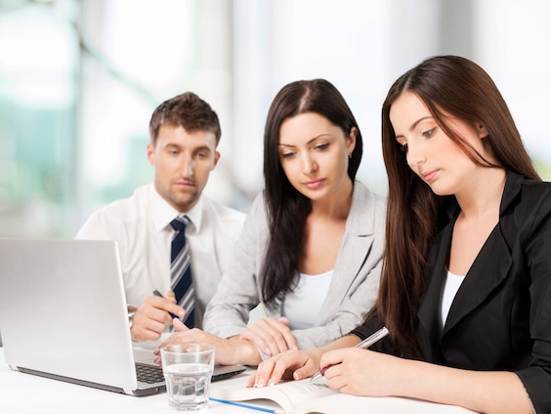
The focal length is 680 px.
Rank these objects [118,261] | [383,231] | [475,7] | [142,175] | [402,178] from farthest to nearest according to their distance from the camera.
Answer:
1. [142,175]
2. [475,7]
3. [383,231]
4. [402,178]
5. [118,261]

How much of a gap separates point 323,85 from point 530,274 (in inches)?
38.2

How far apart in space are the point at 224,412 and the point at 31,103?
3.11 metres

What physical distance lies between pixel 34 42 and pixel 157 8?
820mm

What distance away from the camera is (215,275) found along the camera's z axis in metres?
2.63

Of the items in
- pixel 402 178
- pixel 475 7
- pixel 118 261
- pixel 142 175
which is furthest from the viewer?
pixel 142 175

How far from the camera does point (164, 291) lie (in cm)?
252

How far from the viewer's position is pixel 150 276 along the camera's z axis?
256 cm

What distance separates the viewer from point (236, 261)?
7.16ft

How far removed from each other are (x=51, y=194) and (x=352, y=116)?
2413mm

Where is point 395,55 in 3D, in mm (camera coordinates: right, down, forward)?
(688, -871, 3917)

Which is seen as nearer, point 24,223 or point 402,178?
point 402,178

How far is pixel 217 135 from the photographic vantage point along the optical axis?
266 centimetres

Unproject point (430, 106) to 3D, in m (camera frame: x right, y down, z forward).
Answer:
(0.33, -0.22, 1.47)

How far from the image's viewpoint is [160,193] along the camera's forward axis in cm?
259

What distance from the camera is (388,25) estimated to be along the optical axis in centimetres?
394

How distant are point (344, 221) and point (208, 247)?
652 mm

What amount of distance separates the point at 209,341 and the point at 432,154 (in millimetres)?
658

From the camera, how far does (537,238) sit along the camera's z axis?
135 centimetres

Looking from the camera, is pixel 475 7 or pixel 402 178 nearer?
pixel 402 178

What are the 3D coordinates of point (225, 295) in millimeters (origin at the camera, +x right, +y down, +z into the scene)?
(-155, 272, 2114)

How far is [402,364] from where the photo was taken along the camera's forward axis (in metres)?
1.26

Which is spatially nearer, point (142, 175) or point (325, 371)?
point (325, 371)
